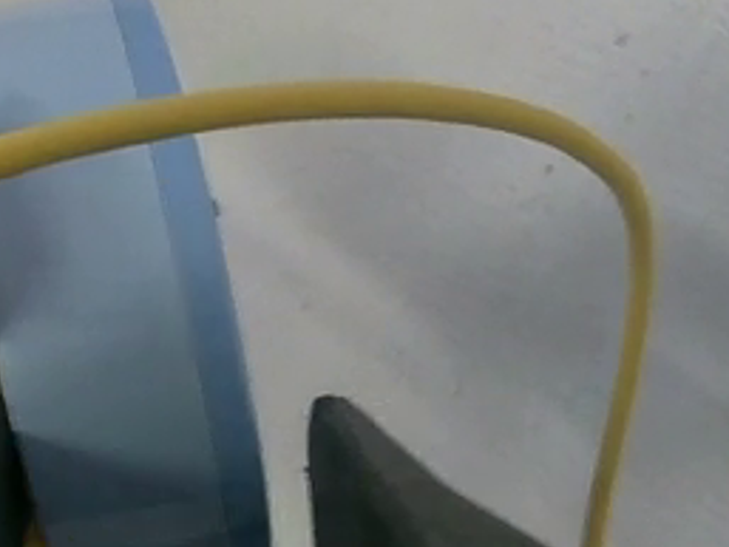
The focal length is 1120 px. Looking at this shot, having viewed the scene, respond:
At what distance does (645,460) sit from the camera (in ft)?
0.817

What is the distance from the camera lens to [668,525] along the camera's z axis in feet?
0.809

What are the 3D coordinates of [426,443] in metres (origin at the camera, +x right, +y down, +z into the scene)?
(0.015, 0.042, 0.282)

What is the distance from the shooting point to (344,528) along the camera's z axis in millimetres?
124

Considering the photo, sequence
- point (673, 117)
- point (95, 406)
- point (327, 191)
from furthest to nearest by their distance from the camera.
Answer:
point (327, 191), point (673, 117), point (95, 406)

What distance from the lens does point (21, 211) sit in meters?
0.122

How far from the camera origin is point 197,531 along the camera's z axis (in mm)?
132

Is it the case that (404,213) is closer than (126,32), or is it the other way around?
(126,32)

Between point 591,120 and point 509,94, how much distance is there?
22 mm

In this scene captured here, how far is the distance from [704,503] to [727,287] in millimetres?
45

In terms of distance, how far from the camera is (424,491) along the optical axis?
109mm

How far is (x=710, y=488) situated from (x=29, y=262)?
0.548 ft

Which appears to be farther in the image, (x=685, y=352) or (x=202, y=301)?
(x=685, y=352)

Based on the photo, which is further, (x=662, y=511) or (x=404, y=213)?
(x=404, y=213)

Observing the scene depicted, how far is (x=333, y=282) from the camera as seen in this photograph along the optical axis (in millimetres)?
298

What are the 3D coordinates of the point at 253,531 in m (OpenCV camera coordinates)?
(-0.013, 0.031, 0.134)

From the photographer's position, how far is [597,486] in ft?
0.836

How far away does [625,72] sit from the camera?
0.249m

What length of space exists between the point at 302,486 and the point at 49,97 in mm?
192

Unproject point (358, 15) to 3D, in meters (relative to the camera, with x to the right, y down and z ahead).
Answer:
(-0.002, -0.066, 0.290)

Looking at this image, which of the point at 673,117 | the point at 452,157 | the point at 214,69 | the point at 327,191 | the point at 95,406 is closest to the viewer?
the point at 95,406

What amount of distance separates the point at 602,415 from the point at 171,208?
0.501 ft

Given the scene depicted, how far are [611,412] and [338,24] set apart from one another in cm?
11.9
